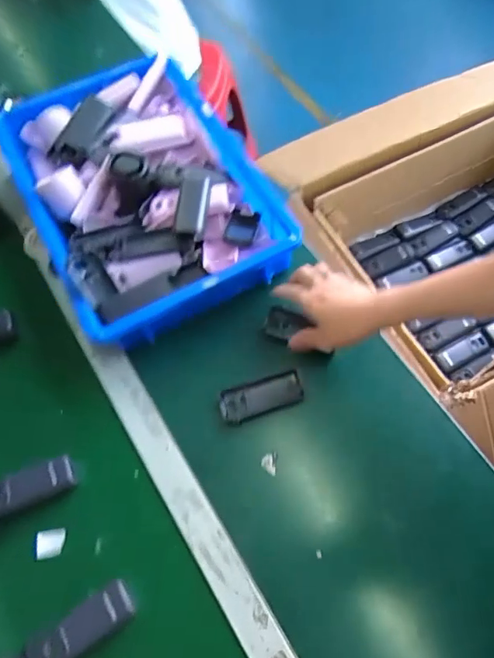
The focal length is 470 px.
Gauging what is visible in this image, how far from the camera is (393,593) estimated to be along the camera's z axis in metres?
0.885

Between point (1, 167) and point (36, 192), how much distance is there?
0.185 ft

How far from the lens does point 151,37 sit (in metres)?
1.123

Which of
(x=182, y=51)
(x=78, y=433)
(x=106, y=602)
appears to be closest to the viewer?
(x=106, y=602)

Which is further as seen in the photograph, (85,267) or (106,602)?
(85,267)

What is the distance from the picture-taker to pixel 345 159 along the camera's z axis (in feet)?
3.182

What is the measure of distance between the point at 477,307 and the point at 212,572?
39.7cm

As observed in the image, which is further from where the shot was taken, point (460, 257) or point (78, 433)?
point (460, 257)

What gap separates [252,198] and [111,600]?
51.7 centimetres

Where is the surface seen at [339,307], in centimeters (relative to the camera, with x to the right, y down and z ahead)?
(10.7, -2.2, 50.4)

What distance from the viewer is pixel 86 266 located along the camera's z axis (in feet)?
2.007

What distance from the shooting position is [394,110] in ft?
2.996

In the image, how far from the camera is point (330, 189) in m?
0.775

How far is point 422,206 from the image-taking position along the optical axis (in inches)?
35.10

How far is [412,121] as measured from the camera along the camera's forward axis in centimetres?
92.3

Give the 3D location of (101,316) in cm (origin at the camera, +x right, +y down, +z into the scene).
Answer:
(-16.9, -1.2, 61.8)

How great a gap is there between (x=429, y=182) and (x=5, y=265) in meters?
0.742

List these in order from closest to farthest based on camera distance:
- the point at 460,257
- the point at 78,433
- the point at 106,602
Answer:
the point at 106,602 < the point at 78,433 < the point at 460,257

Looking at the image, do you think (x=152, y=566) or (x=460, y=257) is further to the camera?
(x=460, y=257)

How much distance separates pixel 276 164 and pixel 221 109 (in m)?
0.675

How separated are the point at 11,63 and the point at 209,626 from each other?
1402 millimetres

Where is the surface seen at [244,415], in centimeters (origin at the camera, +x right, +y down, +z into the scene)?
(0.5, 10.9, 58.3)

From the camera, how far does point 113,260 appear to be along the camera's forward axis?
2.093 feet
